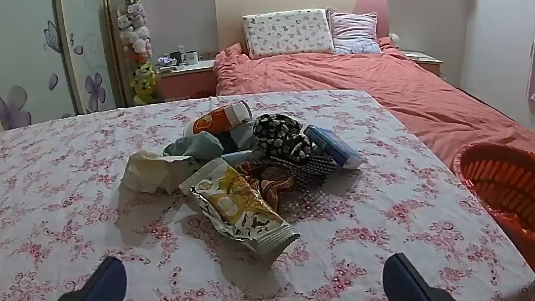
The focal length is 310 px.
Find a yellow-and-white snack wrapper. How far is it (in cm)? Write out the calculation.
Location: (240, 212)
Endpoints: (218, 232), (258, 191)
Size in pixels = sqrt((258 - 218)**2 + (232 - 191)**2) = 57 px
Actual size ~ 5.6 cm
Distance = focal length * actual size / size in pixels = 310 * 5.6 / 57 = 30.5 cm
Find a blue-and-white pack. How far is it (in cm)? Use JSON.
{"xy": [334, 148], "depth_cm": 37.5}
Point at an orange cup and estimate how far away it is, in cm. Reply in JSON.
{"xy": [220, 118], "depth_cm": 42.2}
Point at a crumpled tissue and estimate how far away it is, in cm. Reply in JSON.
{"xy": [152, 174], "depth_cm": 35.1}
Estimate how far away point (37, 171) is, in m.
0.450
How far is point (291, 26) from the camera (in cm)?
218.1
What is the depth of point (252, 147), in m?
0.409
